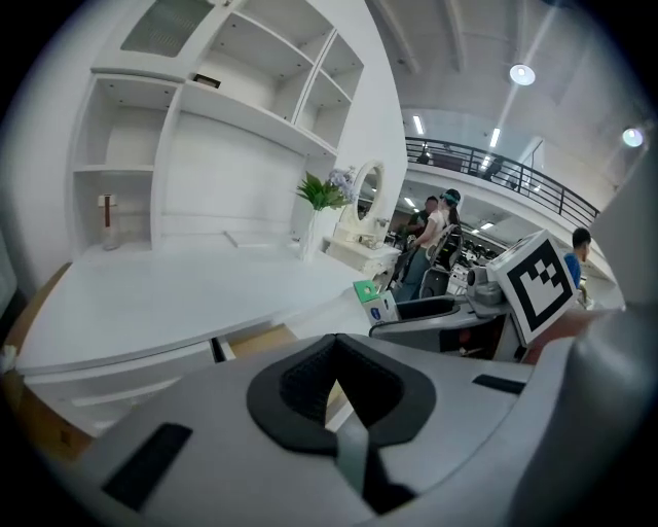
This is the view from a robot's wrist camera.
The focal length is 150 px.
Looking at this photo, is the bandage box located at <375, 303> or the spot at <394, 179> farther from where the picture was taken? The spot at <394, 179>
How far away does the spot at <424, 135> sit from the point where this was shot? Roughly 307.6 centimeters
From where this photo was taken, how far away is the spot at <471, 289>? Roughly 13.8 centimeters
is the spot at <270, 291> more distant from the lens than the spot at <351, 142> No
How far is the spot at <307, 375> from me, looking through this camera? Roughly 7.3 centimeters
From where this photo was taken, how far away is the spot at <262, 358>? Roughly 7.2 centimeters
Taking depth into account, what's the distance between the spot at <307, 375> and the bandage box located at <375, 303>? Roughly 10.5 centimeters
